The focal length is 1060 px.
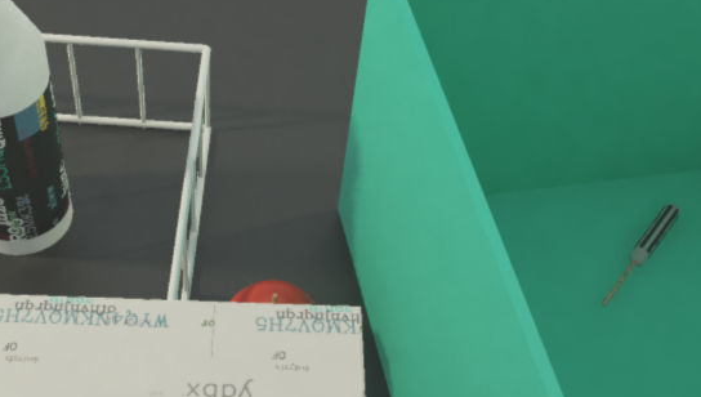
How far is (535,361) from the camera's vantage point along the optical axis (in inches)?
16.05

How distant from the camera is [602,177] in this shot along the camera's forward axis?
30.09 inches

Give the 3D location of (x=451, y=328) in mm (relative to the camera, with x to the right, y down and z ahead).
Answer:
(48, 62, 507)

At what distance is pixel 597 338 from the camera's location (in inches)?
26.81

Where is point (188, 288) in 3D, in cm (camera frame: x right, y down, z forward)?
(-10.3, 5.7, 66.7)

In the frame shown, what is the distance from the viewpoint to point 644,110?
2.349 feet

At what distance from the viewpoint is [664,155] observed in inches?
29.94

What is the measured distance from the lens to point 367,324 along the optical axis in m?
0.673

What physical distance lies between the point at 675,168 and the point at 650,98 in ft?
0.292

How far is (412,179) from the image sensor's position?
543 millimetres

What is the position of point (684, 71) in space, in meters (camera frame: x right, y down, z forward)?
(0.213, -0.081, 0.694)

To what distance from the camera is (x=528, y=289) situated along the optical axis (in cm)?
70.0

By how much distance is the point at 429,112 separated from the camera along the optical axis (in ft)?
1.651

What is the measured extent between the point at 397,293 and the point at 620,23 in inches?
8.36
